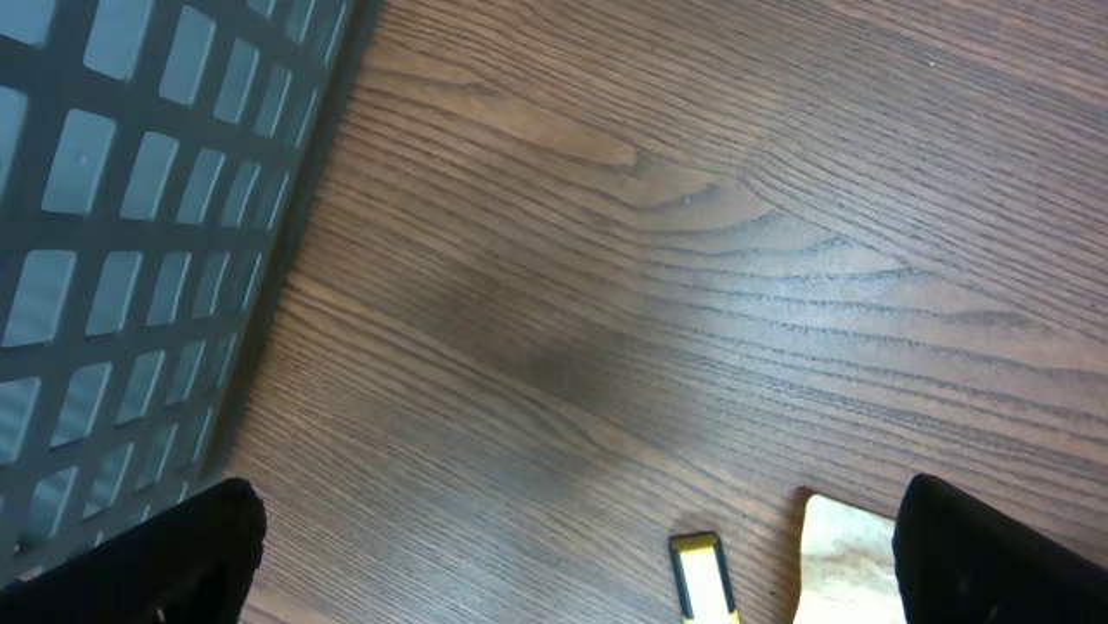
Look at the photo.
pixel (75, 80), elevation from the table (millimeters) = 150
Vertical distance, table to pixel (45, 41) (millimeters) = 160
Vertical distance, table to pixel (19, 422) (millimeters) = 138
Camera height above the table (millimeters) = 272
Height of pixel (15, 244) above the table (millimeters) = 153
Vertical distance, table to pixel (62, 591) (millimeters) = 216
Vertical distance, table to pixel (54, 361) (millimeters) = 133
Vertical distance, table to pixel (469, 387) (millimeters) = 0
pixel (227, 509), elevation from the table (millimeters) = 194
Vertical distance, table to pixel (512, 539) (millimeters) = 0
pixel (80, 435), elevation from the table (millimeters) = 115
